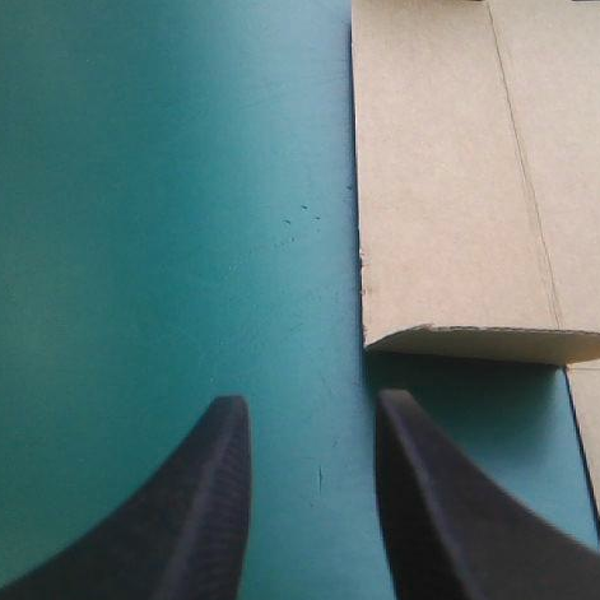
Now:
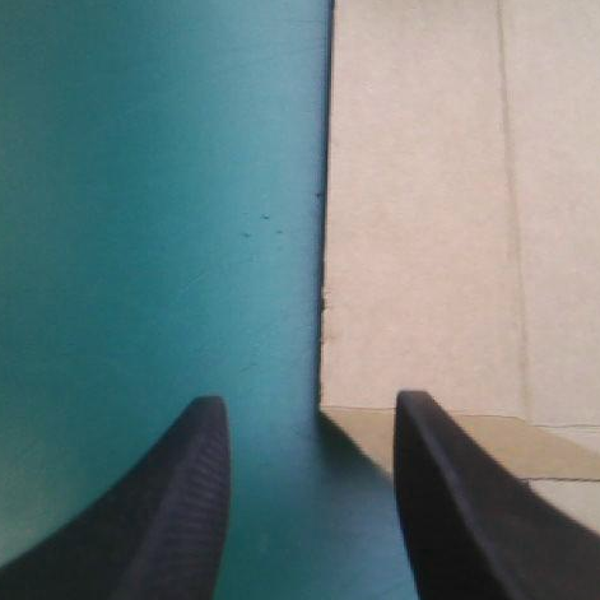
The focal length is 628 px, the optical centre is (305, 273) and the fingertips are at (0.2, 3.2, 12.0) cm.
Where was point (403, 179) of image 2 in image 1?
[425, 165]
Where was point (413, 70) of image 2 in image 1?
[424, 85]
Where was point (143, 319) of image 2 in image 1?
[201, 291]
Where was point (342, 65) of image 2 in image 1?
[361, 82]
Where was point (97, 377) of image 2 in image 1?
[161, 339]
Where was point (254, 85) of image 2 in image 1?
[288, 109]
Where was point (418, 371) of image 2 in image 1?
[454, 317]
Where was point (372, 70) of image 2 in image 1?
[389, 85]
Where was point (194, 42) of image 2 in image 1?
[235, 81]
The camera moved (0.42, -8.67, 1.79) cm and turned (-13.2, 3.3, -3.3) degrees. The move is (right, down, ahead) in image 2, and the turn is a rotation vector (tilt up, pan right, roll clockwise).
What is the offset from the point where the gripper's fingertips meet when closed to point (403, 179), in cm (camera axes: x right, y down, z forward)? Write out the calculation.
In image 1: (425, 165)
Lens distortion: small
With the camera's turn undone = (425, 165) rotated by (13.2, -3.3, 3.3) degrees = (405, 16)
Shift in y = 16 − 179 = -163 px
Pixels from centre = 16 − 273 = -257 px
Depth = (focal length × move down − pixels from centre × move ahead) / shift = (628 × (-8.67) − (-257) × 1.79) / (-163) = (-5444.76 − (-460.03)) / (-163) = -4984.73 / (-163) = 30.6 cm
Right of the camera = (x − centre x) × depth / focal length = (403 − 305) × 30.6 / 628 = 4.8 cm
Down from the camera = (y − centre y) × depth / focal length = (179 − 273) × 30.6 / 628 = -4.6 cm
Offset = (right, down, depth) − fingertips = (4.8, -4.6, 30.6) − (0.2, 3.2, 12.0) = (4.6, -7.8, 18.6) cm
Would the fingertips close on that exact spot? no
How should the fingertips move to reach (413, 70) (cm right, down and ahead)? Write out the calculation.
In image 1: (424, 85)
Lens distortion: small
With the camera's turn undone = (424, 85) rotated by (13.2, -3.3, 3.3) degrees = (413, -77)
Shift in y = -77 − 70 = -147 px
Pixels from centre = -77 − 273 = -350 px
Depth = (focal length × move down − pixels from centre × move ahead) / shift = (628 × (-8.67) − (-350) × 1.79) / (-147) = (-5444.76 − (-626.5)) / (-147) = -4818.26 / (-147) = 32.8 cm
Right of the camera = (x − centre x) × depth / focal length = (413 − 305) × 32.8 / 628 = 5.6 cm
Down from the camera = (y − centre y) × depth / focal length = (70 − 273) × 32.8 / 628 = -10.6 cm
Offset = (right, down, depth) − fingertips = (5.6, -10.6, 32.8) − (0.2, 3.2, 12.0) = (5.4, -13.8, 20.8) cm
Would the fingertips close on that exact spot? no
